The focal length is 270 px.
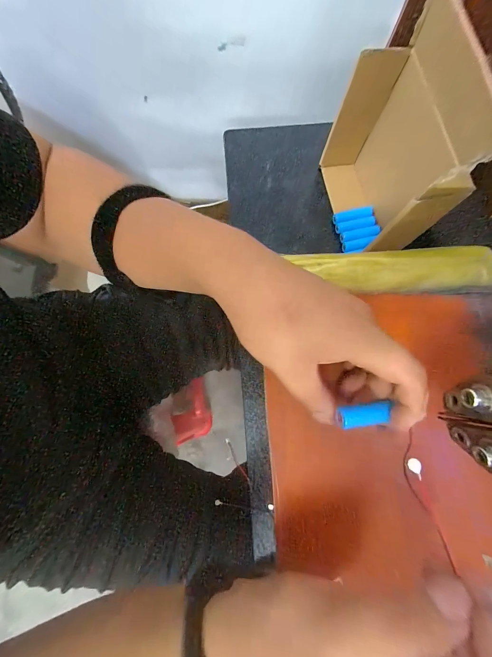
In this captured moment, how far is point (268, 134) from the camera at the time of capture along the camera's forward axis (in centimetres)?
38.2

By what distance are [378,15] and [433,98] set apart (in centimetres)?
51.6

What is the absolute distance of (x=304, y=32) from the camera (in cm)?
55.7

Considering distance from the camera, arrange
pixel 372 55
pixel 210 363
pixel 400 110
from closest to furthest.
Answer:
pixel 372 55 → pixel 400 110 → pixel 210 363

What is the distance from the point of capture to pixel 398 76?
0.27m

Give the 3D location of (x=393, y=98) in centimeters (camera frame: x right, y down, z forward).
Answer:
(16.4, -25.5, 29.5)

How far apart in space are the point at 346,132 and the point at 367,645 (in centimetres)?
44.9

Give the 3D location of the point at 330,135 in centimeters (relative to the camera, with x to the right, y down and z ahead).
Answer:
(10.8, -24.7, 34.0)

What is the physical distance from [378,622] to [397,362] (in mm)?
115

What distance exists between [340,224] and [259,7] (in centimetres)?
47.8

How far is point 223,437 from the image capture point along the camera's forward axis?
0.98 m

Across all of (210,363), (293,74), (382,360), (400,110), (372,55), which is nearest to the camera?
(382,360)

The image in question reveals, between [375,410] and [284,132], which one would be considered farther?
[284,132]

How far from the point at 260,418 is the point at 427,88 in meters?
0.40

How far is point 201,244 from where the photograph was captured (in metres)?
0.20

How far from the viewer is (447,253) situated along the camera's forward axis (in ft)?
0.76

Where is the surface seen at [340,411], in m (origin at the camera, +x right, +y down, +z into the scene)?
(0.062, 0.055, 0.175)

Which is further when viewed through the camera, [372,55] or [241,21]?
[241,21]

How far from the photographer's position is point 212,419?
1006 millimetres

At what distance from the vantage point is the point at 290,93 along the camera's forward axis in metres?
0.76

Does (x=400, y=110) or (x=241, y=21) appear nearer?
(x=400, y=110)

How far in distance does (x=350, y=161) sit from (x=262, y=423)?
37.5cm

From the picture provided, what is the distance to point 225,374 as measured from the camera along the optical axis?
1.01 m
